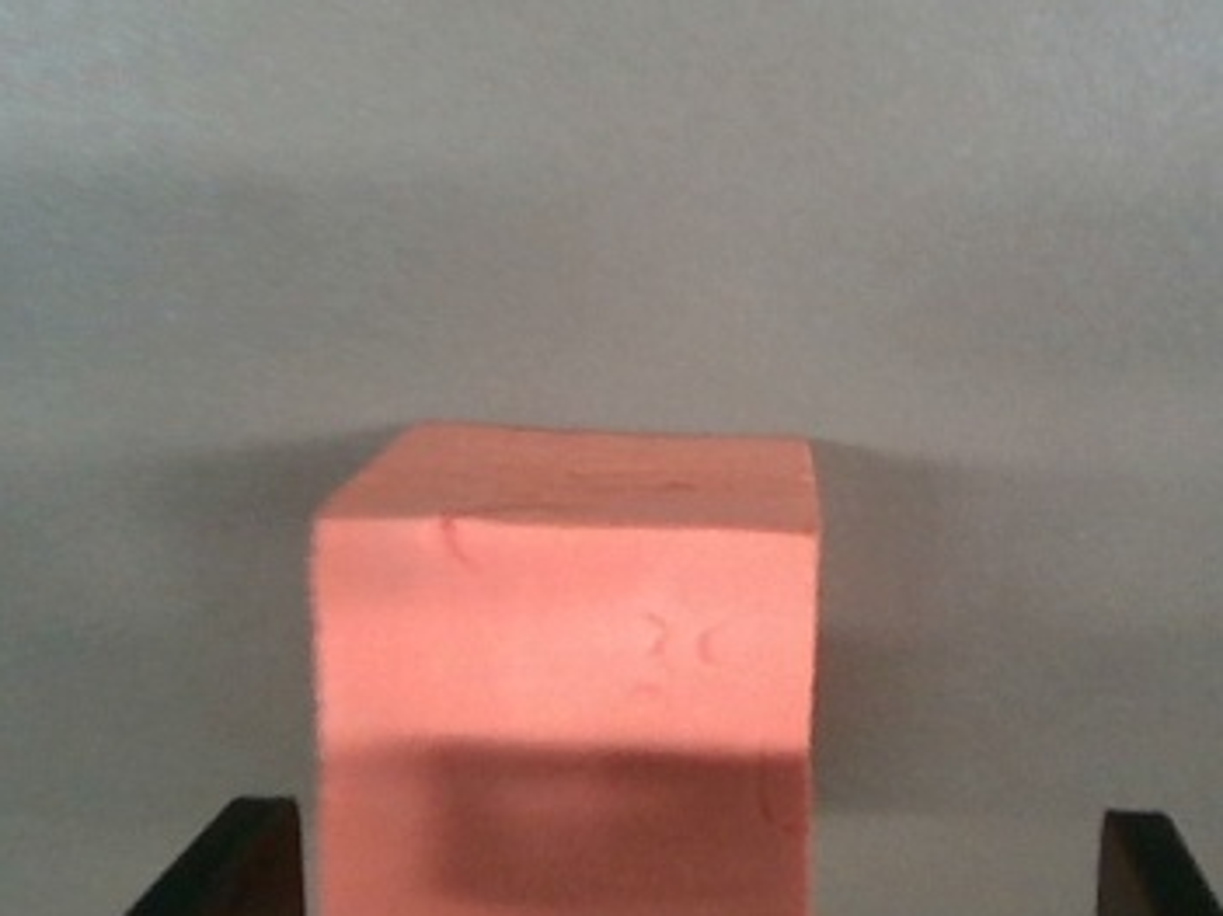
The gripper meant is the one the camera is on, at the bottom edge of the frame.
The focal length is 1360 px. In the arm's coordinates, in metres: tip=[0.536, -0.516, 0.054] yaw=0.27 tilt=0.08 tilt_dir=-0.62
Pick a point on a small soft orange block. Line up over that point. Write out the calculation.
Small soft orange block: pixel (562, 621)
Where the gripper would land: (703, 885)
Error right in the image ≈ -0.014 m
Error up in the image ≈ 0.034 m
Image right, in the arm's axes = (cos(yaw), sin(yaw)) = (cos(0.27), sin(0.27)) = (0.964, 0.267)
Image up, in the arm's axes = (-sin(yaw), cos(yaw)) = (-0.267, 0.964)
Move = error right × image right + error up × image up = -0.014 × (0.964, 0.267) + 0.034 × (-0.267, 0.964) = (-0.023, 0.029) m
New position = tip + move = (0.536, -0.516) + (-0.023, 0.029) = (0.513, -0.487) m
Length of the move = √((-0.023)² + 0.029²) = 0.037 m
Lined up to begin with (within 0.02 m)? 0.037 ≥ 0.02, so no
